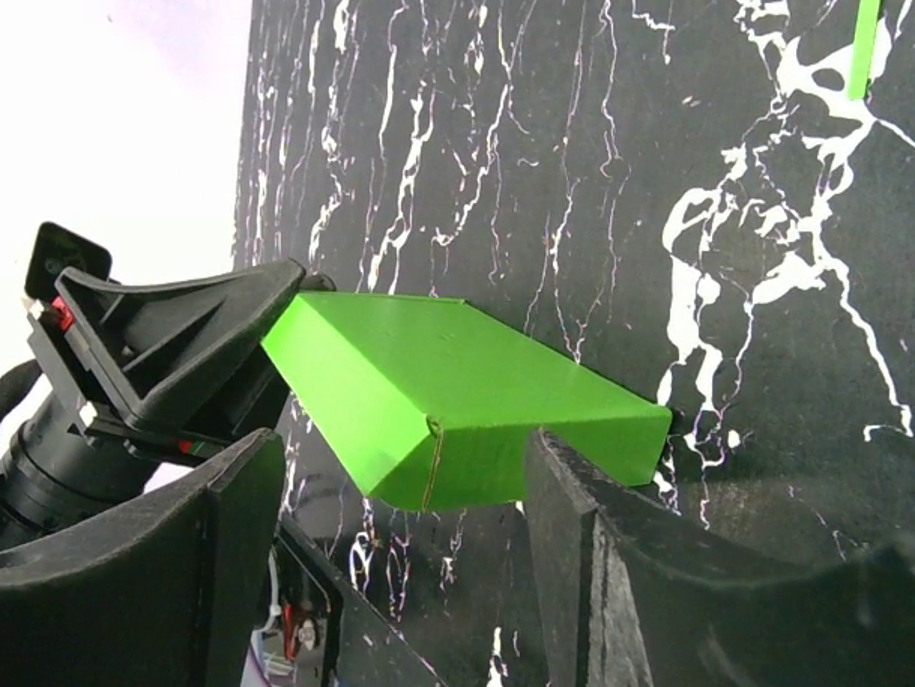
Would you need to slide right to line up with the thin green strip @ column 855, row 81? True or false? true
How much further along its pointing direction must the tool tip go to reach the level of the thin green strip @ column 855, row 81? 68 mm
